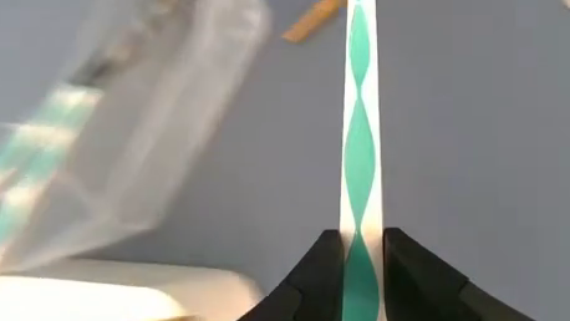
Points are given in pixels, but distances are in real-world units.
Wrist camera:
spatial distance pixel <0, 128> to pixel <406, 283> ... 347 mm.
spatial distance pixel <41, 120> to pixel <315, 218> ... 157 mm.
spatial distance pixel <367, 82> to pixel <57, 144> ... 177 mm.
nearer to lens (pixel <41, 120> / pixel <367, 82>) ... Pixel <367, 82>.
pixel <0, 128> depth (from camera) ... 325 mm.
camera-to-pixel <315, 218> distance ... 228 mm.
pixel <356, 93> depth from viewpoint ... 102 mm.
